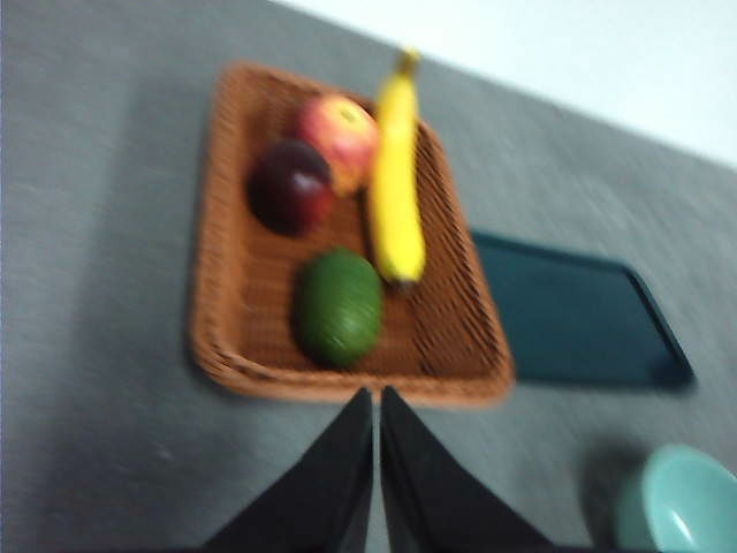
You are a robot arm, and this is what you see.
Input: How far does the camera sit from the dark green avocado at (x=336, y=307), in centimeters?
Output: 31.2 centimetres.
Input: How far does the camera sit from the dark red-purple fruit at (x=289, y=186), in centimeters?
Output: 35.6 centimetres.
Input: Is the dark green avocado at (x=336, y=307) left or right of the robot hand?
Output: Left.
Input: The dark red-purple fruit at (x=289, y=186) — how much sideways and how much up or down to line up, in centimeters?
Output: 6.1 centimetres left, 0.5 centimetres up.
